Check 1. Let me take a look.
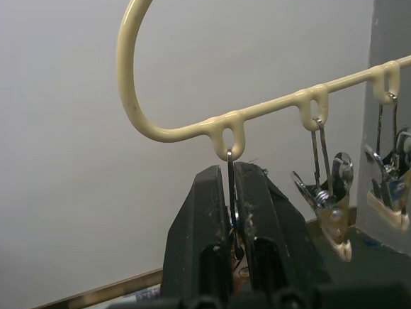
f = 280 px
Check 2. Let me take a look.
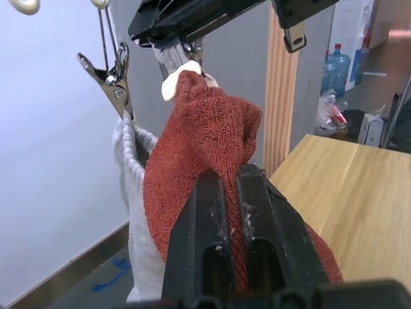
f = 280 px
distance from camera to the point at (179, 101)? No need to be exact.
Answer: approx. 11 centimetres
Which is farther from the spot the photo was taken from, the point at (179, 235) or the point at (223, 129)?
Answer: the point at (223, 129)
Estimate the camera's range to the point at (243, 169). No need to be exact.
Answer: approx. 9 centimetres
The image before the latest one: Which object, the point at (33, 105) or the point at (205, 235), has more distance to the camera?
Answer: the point at (33, 105)
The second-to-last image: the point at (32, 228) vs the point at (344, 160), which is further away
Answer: the point at (32, 228)
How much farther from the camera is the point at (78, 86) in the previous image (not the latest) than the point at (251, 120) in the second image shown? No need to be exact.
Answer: 52 centimetres
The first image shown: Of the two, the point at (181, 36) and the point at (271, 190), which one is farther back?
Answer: the point at (181, 36)
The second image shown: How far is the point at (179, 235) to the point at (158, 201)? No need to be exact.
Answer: approx. 4 centimetres
